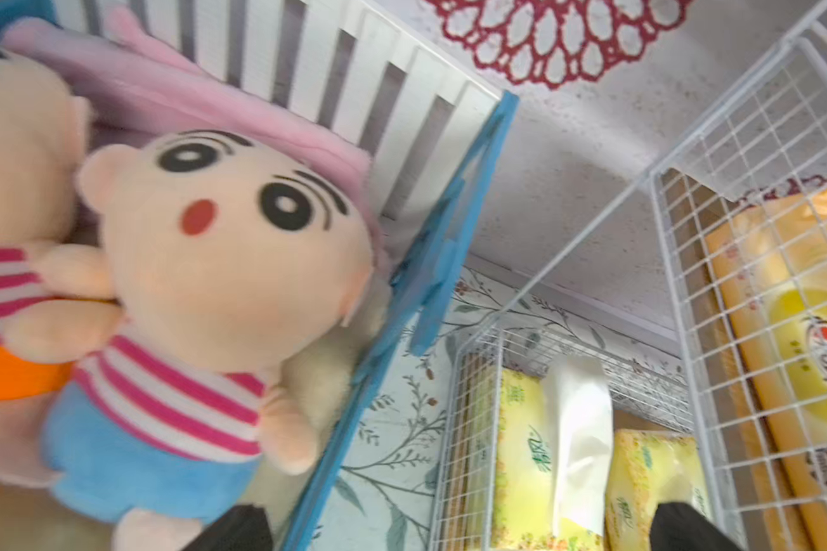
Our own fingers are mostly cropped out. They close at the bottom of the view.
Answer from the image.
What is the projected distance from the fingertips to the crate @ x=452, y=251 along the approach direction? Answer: 0.103 m.
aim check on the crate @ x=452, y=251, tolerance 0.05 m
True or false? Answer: True.
